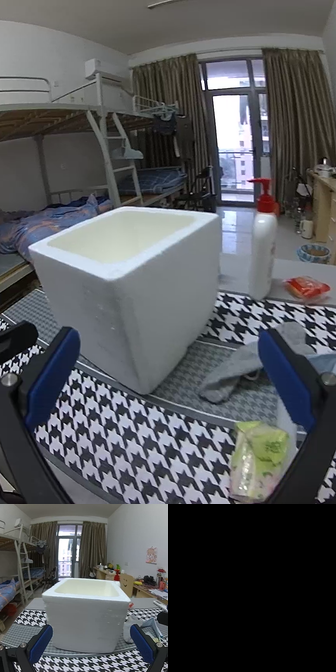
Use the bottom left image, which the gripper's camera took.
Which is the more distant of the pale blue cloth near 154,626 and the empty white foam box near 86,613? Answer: The pale blue cloth
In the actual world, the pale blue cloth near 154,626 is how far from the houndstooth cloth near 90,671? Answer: About 30.8 centimeters
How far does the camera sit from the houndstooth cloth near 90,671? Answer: About 15.4 centimeters
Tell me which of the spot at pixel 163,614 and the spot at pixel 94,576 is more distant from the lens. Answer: The spot at pixel 94,576
